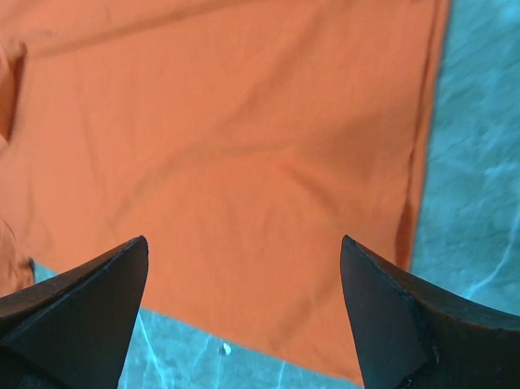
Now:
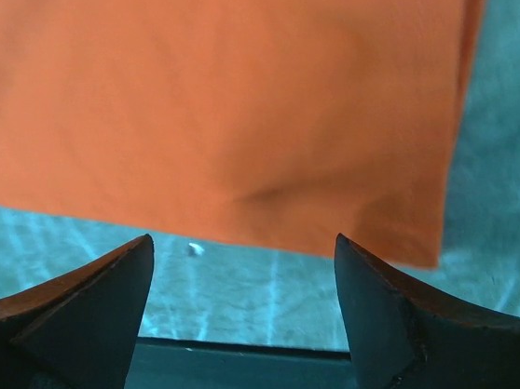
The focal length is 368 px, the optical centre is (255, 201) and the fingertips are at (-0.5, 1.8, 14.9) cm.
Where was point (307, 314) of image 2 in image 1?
out of view
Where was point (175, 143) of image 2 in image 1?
[227, 272]
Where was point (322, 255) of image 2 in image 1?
[316, 371]
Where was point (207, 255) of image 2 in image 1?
[233, 355]
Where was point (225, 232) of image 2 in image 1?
[250, 339]
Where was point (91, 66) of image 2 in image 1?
[185, 214]
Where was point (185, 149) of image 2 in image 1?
[233, 277]
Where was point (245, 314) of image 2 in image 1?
out of view
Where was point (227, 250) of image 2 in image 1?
[249, 354]
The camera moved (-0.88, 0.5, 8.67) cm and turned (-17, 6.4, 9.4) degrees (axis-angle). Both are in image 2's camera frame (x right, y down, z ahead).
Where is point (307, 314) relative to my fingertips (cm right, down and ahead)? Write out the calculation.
Match in image 1: out of view, so can't triangulate
Depth ~ 19.6 cm
Right of the camera = (x - centre x) * depth / focal length = (307 - 255) * 19.6 / 368 = 2.8 cm
Down from the camera = (y - centre y) * depth / focal length = (314 - 201) * 19.6 / 368 = 6.0 cm
Offset = (right, down, depth) - fingertips = (2.8, 6.0, 19.6) - (-0.5, 1.8, 14.9) = (3.3, 4.2, 4.7) cm
If I closed now, would that point be between the fingertips? no
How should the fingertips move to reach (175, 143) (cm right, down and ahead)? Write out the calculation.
Match in image 1: (227, 272)
Lens distortion: small
Corrected for the turn = (227, 272) rotated by (17, -6.4, -9.4) degrees = (189, 169)
Parallax in y = 169 - 143 = 26 px
Pixels from centre = 169 - 201 = -32 px
Depth = (focal length * move down - pixels from centre * move ahead) / parallax = (368 * 0.5 - (-32) * 8.67) / 26 = (184 - (-277.44)) / 26 = 461.44 / 26 = 17.7 cm
Right of the camera = (x - centre x) * depth / focal length = (175 - 255) * 17.7 / 368 = -3.8 cm
Down from the camera = (y - centre y) * depth / focal length = (143 - 201) * 17.7 / 368 = -2.8 cm
Offset = (right, down, depth) - fingertips = (-3.8, -2.8, 17.7) - (-0.5, 1.8, 14.9) = (-3.3, -4.6, 2.8) cm
If I closed now, would that point be between the fingertips? no
